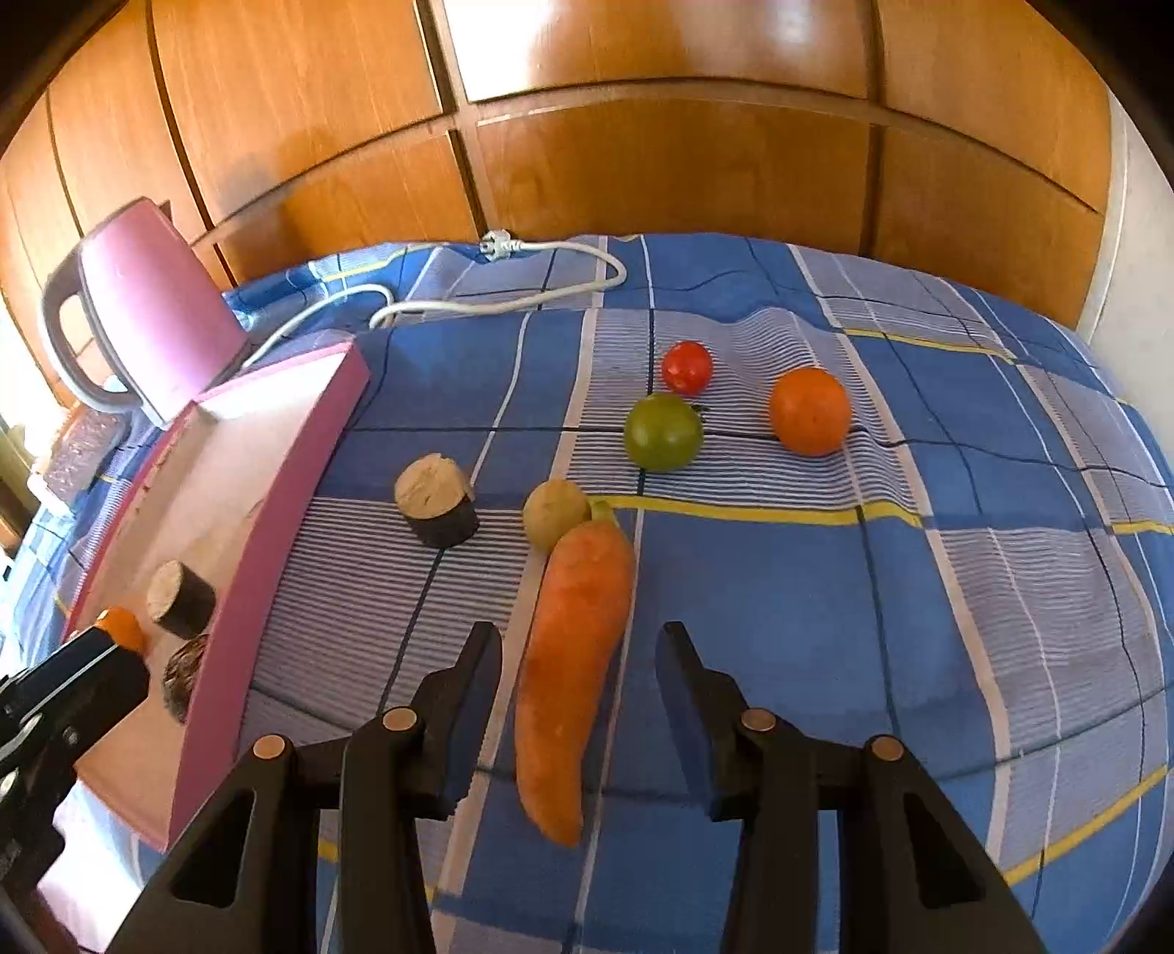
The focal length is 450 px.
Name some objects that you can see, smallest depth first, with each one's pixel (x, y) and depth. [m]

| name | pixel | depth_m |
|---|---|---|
| orange carrot | [582, 610] | 0.131 |
| small beige potato | [555, 506] | 0.163 |
| orange fruit | [809, 409] | 0.167 |
| black and beige cylinder | [434, 497] | 0.171 |
| green lime | [663, 432] | 0.176 |
| red cherry tomato | [687, 368] | 0.209 |

